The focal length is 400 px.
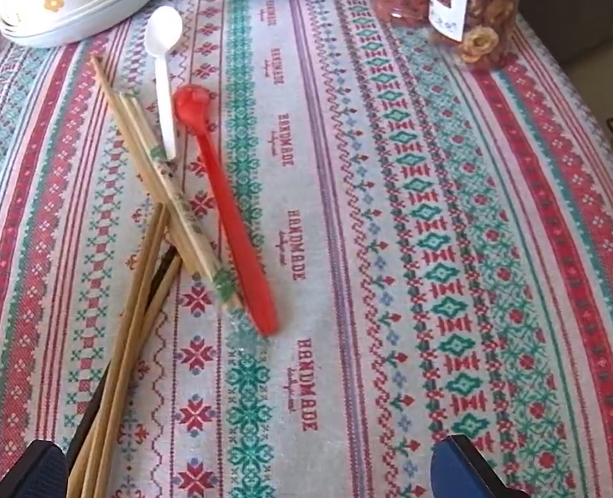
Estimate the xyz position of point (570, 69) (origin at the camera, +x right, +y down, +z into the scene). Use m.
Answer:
(0.485, -0.335, 0.725)

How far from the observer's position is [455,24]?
0.885 feet

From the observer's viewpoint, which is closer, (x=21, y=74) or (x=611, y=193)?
(x=611, y=193)

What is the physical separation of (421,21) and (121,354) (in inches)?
11.77

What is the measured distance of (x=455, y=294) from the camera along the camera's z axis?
8.36 inches

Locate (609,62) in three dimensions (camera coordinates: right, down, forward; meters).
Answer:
(0.615, -0.388, 0.760)

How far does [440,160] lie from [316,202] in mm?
75

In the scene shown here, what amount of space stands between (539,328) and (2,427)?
267 mm

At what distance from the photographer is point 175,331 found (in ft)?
0.70

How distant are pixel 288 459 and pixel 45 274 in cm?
16.8

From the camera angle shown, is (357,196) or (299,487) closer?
(299,487)

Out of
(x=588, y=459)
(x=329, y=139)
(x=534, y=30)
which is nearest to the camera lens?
(x=588, y=459)

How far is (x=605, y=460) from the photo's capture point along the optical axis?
16.1cm

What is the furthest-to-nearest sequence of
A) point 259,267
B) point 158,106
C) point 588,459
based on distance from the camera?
point 158,106, point 259,267, point 588,459

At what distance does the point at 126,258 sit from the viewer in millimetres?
239

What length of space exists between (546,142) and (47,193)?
0.31m

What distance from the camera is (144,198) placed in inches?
10.22

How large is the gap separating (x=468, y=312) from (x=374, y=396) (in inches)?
2.30

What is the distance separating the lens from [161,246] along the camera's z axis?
24.2 centimetres

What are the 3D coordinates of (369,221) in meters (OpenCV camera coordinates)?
(0.032, -0.014, 0.238)

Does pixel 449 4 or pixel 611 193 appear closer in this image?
pixel 611 193

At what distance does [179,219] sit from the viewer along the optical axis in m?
0.24

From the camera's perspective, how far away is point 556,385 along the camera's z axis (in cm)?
18.4
